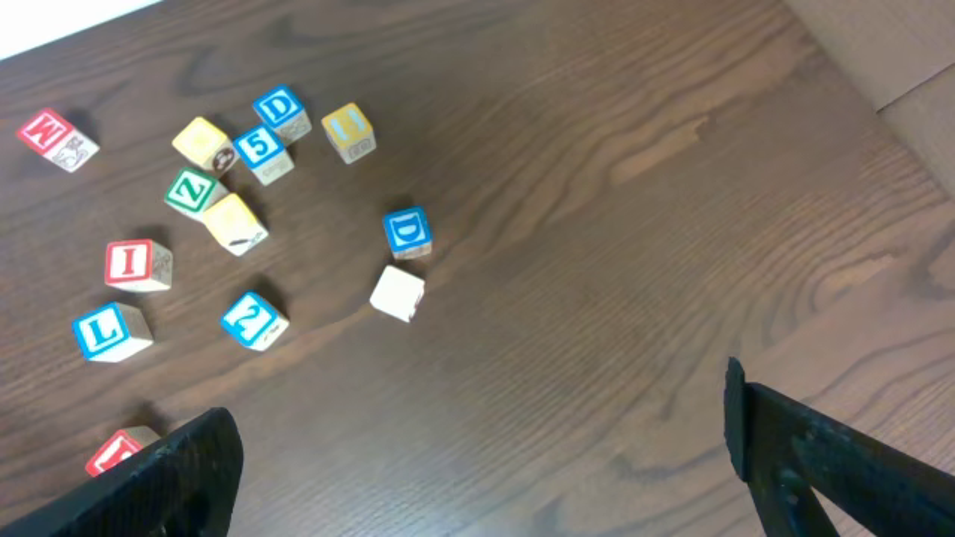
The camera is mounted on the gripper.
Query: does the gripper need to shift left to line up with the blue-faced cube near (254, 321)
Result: yes
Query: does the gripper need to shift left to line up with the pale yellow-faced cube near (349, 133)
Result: yes
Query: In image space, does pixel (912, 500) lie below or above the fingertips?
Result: Pixel (912, 500) appears below the fingertips in the photo.
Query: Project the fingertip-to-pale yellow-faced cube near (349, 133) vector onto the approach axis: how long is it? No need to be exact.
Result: Measured along the approach axis, the fingertips are short of the pale yellow-faced cube near (349, 133) by 0.33 metres.
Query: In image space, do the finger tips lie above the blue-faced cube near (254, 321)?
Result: No.
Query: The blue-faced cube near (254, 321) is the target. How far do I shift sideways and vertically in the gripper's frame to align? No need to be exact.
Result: The alignment correction needed for the blue-faced cube near (254, 321) in the gripper frame is 0.16 metres to the left and 0.11 metres down.
